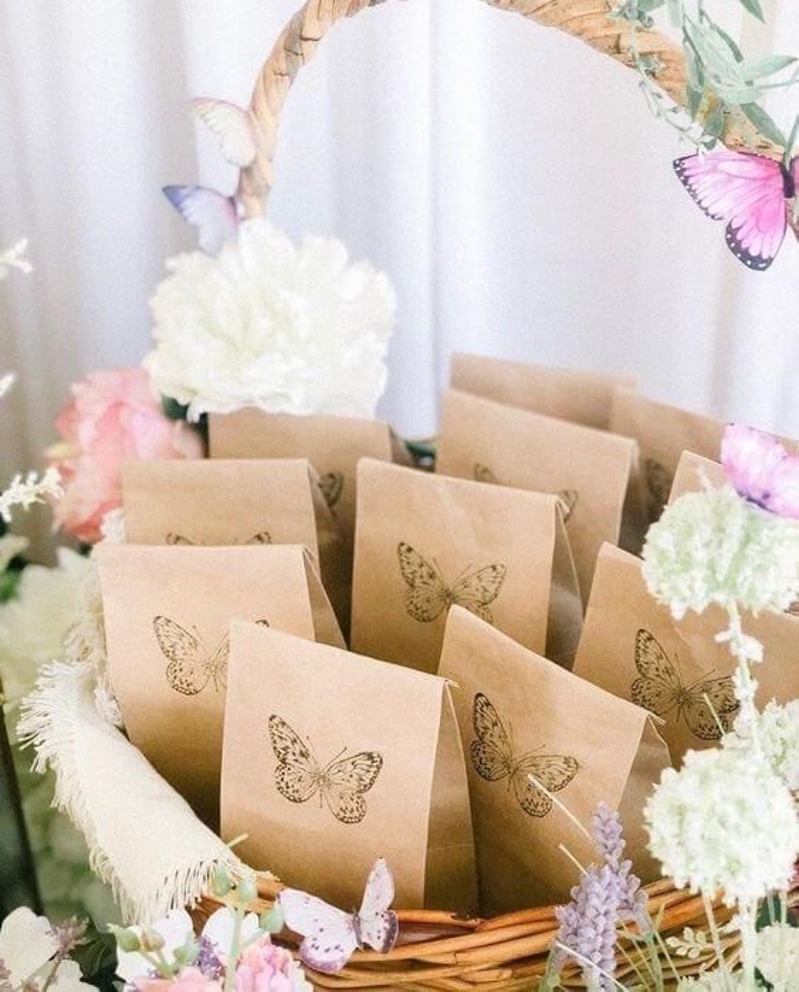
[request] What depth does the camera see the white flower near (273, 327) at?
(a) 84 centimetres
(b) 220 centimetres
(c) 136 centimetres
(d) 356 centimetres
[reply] a
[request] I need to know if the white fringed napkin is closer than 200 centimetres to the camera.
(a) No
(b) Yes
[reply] b
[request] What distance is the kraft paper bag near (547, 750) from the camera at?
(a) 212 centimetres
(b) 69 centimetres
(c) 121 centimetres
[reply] b
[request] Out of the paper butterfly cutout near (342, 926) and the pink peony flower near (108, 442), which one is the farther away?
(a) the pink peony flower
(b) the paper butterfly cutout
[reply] a
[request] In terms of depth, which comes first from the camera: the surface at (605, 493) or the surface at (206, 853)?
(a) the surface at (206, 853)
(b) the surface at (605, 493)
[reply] a
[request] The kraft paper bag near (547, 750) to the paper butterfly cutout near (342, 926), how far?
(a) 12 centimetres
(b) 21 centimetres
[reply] a
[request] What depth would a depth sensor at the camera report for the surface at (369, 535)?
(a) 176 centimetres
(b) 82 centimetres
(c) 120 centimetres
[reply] b
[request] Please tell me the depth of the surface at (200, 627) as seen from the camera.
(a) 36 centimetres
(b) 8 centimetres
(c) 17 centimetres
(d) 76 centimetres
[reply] d
